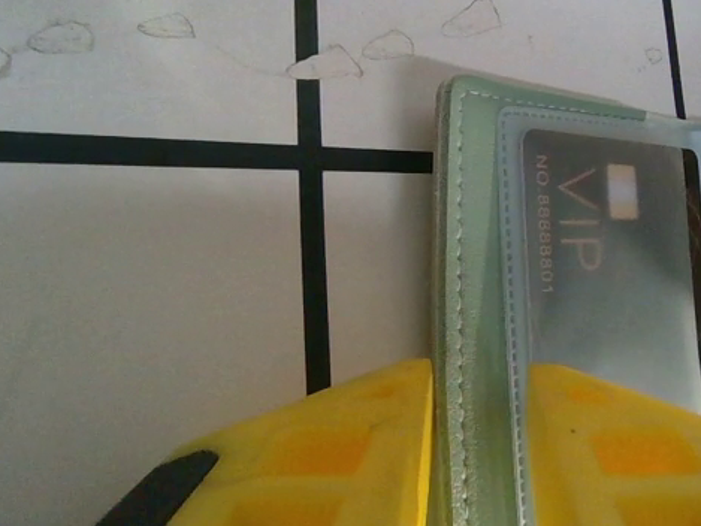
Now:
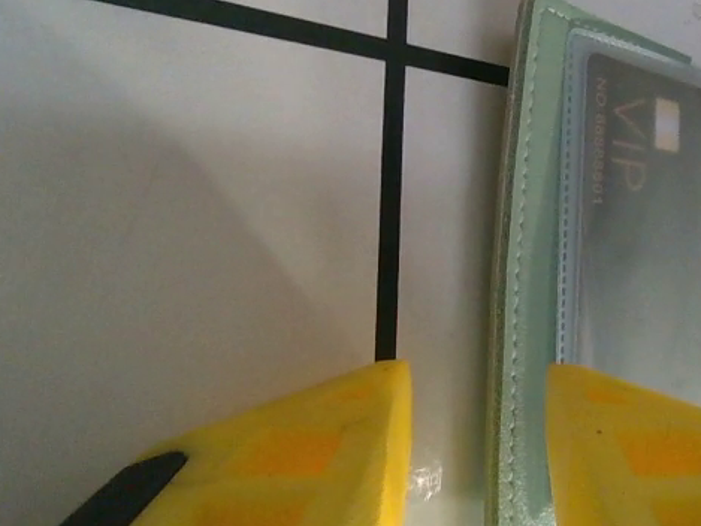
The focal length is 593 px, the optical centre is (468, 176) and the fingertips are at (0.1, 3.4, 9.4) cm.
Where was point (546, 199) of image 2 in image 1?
[487, 298]
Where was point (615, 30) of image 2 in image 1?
[552, 100]
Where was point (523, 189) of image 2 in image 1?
[459, 291]
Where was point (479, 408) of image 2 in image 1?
out of view
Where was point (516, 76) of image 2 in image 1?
[440, 170]
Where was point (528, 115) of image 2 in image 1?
[457, 210]
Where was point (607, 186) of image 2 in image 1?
[558, 271]
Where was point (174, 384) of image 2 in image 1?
out of view
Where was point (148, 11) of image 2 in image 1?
[11, 161]
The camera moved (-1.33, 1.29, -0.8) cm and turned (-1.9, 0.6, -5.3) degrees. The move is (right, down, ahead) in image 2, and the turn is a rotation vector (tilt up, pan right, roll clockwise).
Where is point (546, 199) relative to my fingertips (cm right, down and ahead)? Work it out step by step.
In image 1: (487, 298)
Lens distortion: small
With the camera's turn undone = (487, 298) rotated by (1.9, -0.6, 5.3) degrees = (470, 279)
Disparity in y = 279 - 199 = 80 px
Pixels from centre = 279 - 176 = 103 px
Depth = (focal length * move down - pixels from centre * move ahead) / disparity = (593 * 1.29 - 103 * (-0.8)) / 80 = (764.97 - (-82.4)) / 80 = 847.37 / 80 = 10.6 cm
Right of the camera = (x - centre x) * depth / focal length = (546 - 468) * 10.6 / 593 = 1.4 cm
Down from the camera = (y - centre y) * depth / focal length = (199 - 176) * 10.6 / 593 = 0.4 cm
From the fingertips = (right, down, depth) - fingertips = (1.4, 0.4, 10.6) - (0.1, 3.4, 9.4) = (1.3, -3.0, 1.2) cm
Would closing now pinch that exact spot? no
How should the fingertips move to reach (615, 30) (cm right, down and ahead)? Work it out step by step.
In image 1: (552, 100)
Lens distortion: small
With the camera's turn undone = (552, 100) rotated by (1.9, -0.6, 5.3) degrees = (554, 88)
Disparity in x = 554 - 615 = -61 px
Pixels from centre = 554 - 468 = 86 px
Depth = (focal length * move right - pixels from centre * move ahead) / disparity = (593 * (-1.33) - 86 * (-0.8)) / (-61) = (-788.69 - (-68.8)) / (-61) = -719.89 / (-61) = 11.8 cm
Right of the camera = (x - centre x) * depth / focal length = (615 - 468) * 11.8 / 593 = 2.9 cm
Down from the camera = (y - centre y) * depth / focal length = (30 - 176) * 11.8 / 593 = -2.9 cm
From the fingertips = (right, down, depth) - fingertips = (2.9, -2.9, 11.8) - (0.1, 3.4, 9.4) = (2.8, -6.3, 2.4) cm
Would closing now pinch that exact spot? no
